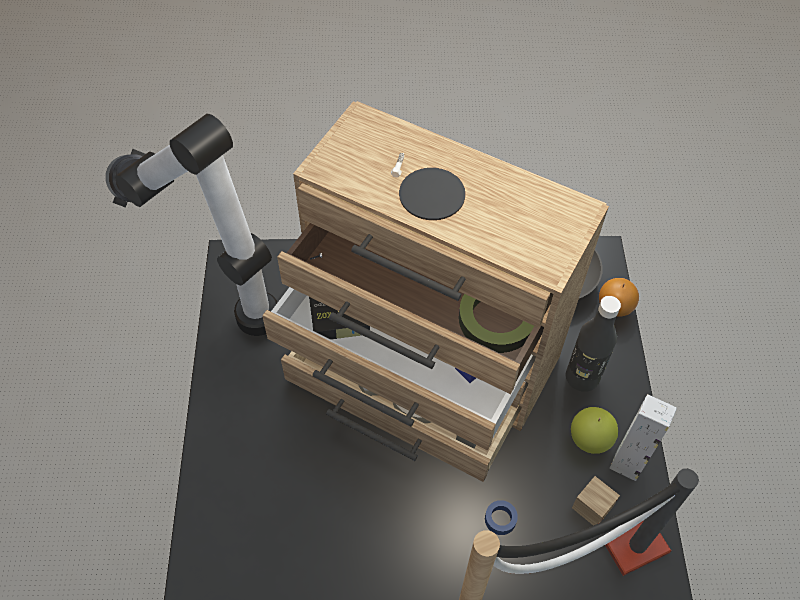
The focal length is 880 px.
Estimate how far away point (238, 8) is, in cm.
336.4
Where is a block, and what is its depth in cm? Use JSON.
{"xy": [595, 501], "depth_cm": 135.3}
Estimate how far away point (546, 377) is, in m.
1.478
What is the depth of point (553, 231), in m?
1.174
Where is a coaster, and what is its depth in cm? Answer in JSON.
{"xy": [432, 194], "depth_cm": 120.2}
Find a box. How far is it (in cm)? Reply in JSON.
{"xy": [643, 437], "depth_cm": 130.5}
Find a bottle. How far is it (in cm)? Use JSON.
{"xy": [594, 347], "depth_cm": 139.2}
